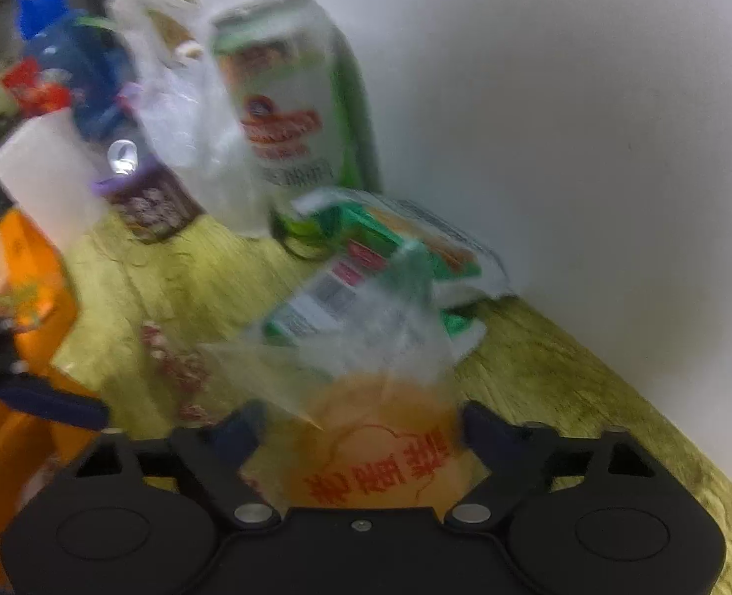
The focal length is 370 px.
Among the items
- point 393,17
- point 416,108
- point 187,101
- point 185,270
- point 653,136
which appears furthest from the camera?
point 185,270

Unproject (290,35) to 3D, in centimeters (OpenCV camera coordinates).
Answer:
(-3.6, -12.8, 14.6)

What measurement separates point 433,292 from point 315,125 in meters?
0.112

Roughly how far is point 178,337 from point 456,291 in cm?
19.8

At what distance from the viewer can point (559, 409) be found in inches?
7.20

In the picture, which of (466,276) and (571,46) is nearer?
(571,46)

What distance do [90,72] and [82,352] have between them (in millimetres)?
376

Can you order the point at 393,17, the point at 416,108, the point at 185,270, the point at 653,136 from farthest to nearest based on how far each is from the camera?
the point at 185,270
the point at 416,108
the point at 393,17
the point at 653,136

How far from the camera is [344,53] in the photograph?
0.177 metres

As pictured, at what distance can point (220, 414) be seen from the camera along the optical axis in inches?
8.32

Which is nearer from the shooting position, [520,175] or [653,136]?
[653,136]

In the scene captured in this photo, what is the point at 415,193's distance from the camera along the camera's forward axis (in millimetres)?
228

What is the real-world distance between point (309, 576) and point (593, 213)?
0.521 ft

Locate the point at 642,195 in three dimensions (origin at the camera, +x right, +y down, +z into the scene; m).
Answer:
(0.104, -0.040, 0.108)

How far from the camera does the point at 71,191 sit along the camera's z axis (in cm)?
31.2

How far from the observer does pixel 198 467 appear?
67mm

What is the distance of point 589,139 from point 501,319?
0.129 m

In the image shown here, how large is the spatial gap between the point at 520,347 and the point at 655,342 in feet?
0.276

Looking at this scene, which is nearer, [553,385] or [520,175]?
[520,175]

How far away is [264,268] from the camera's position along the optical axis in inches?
10.69

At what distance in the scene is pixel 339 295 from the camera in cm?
20.4

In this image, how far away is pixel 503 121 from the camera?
0.140m

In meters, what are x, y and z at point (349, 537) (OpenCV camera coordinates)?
(-0.002, 0.037, 0.049)
